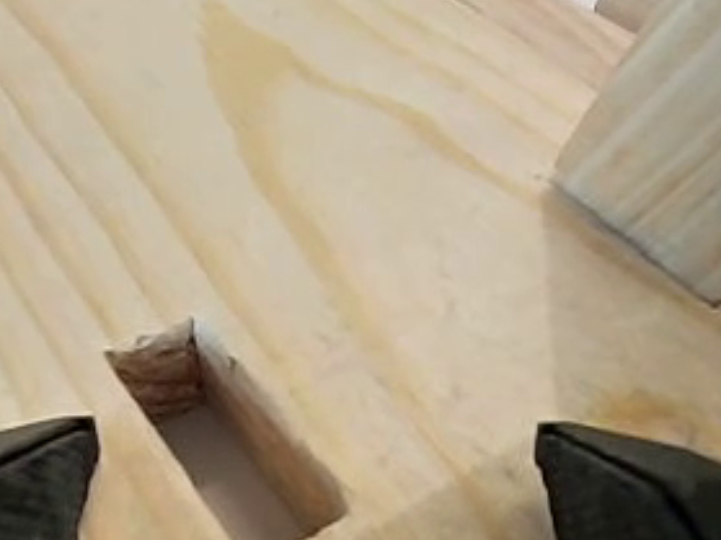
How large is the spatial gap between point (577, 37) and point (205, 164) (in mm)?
114

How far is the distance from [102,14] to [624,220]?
0.114m

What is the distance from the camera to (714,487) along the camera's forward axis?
0.070 metres

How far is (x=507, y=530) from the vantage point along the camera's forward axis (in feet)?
0.315

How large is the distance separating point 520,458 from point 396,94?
3.40 inches

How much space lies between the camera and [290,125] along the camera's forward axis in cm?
15.2

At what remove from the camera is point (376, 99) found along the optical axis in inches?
6.41

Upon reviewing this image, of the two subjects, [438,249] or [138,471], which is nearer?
[138,471]

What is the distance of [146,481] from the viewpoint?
93mm

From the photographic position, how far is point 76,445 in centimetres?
8.4

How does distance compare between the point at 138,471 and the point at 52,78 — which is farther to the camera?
the point at 52,78

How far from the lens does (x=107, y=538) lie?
0.286 feet

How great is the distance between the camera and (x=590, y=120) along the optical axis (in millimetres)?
145

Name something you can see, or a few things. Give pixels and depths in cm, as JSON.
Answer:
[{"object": "seat board", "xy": [236, 156], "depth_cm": 14.3}]

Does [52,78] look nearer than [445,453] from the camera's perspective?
No

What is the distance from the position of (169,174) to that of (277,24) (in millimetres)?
56

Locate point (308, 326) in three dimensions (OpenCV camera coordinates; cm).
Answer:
(-0.8, 0.9, 11.6)

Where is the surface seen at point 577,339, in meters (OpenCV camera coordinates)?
(0.033, 0.011, 0.122)
